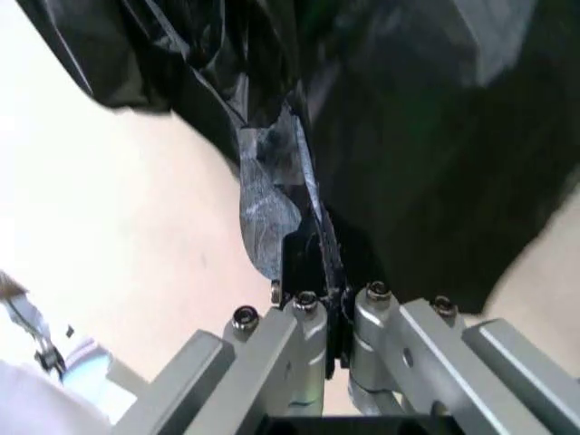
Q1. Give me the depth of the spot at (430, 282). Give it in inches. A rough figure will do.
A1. 12 in

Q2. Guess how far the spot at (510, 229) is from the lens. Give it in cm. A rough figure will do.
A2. 30 cm

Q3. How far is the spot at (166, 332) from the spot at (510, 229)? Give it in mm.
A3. 478 mm

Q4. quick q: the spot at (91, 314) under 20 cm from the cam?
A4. No

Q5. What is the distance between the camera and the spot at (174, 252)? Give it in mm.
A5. 399 mm

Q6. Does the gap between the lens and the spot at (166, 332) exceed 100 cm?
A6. No

